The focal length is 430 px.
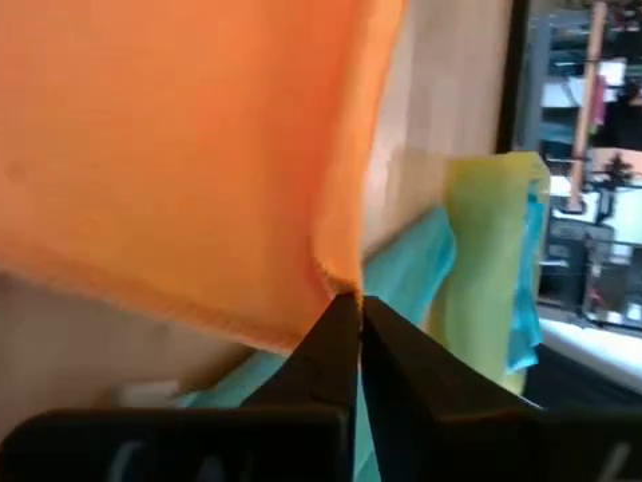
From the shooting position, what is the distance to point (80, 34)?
0.11 meters

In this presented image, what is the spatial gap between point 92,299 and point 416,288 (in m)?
0.25

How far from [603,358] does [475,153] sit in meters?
3.69

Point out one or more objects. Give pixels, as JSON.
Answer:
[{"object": "orange towel", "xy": [339, 273]}]

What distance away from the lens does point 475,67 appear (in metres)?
0.43

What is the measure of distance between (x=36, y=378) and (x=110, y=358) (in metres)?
0.02

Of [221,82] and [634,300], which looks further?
[634,300]

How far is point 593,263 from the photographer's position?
295.6 cm

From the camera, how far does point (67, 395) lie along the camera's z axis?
0.406 feet

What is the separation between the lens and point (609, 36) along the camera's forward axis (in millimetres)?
2692

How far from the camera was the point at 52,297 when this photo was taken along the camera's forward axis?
118 millimetres

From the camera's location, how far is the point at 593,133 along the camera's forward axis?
109.78 inches

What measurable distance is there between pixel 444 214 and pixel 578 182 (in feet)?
9.25

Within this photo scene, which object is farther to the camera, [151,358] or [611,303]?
[611,303]

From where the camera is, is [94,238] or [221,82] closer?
[94,238]

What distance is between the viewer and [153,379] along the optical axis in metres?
0.15

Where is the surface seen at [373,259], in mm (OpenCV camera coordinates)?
(35, 12, 283)

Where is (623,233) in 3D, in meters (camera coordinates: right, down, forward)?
(2.195, -0.053, 3.097)
